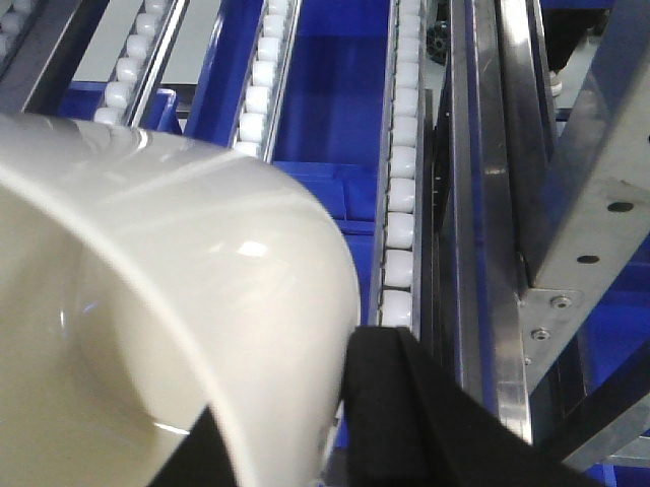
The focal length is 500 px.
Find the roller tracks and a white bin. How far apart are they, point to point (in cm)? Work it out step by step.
Roller tracks: pixel (401, 183), depth ≈ 42.2 cm
White bin: pixel (153, 305), depth ≈ 6.5 cm
Gap in the image plane ≈ 9.8 cm
Depth gap = 42.2 - 6.5 = 35.7 cm
Total distance = sqrt(gap in the image plane^2 + depth gap^2) = sqrt(9.8^2 + 35.7^2) = 37.0 cm
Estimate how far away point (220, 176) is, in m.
0.098
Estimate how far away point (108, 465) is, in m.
0.150
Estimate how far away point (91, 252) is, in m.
0.158
